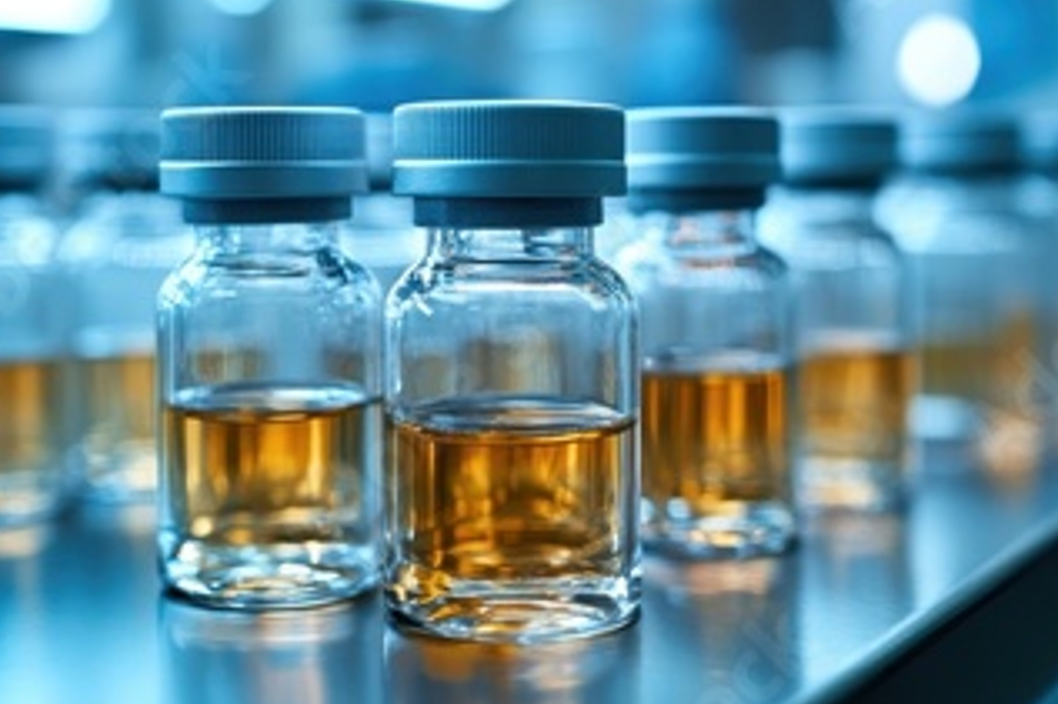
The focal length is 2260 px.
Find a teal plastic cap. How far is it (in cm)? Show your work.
Location: (508, 151)
Endpoints: (395, 148), (622, 151)
Size in the image = sqrt((622 - 395)^2 + (151 - 148)^2) = 227 px
Physical size: about 2.2 cm
Depth = focal length * physical size / size in the image = 2260 * 2.2 / 227 = 21.9 cm
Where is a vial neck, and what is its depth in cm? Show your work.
Location: (512, 245)
Endpoints: (428, 245), (592, 245)
Size in the image = 592 - 428 = 164 px
Physical size: about 1.7 cm
Depth = focal length * physical size / size in the image = 2260 * 1.7 / 164 = 23.4 cm
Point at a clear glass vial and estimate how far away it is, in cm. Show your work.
Location: (512, 382)
Endpoints: (512, 108), (512, 635)
Size in the image = 635 - 108 = 527 px
Physical size: about 5.5 cm
Depth = focal length * physical size / size in the image = 2260 * 5.5 / 527 = 23.6 cm
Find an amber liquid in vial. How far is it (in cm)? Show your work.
Location: (512, 518)
Endpoints: (388, 505), (635, 528)
Size in the image = sqrt((635 - 388)^2 + (528 - 505)^2) = 248 px
Physical size: about 2.6 cm
Depth = focal length * physical size / size in the image = 2260 * 2.6 / 248 = 23.7 cm
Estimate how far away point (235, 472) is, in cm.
24.5
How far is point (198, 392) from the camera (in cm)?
25.0
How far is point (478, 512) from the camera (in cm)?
23.3
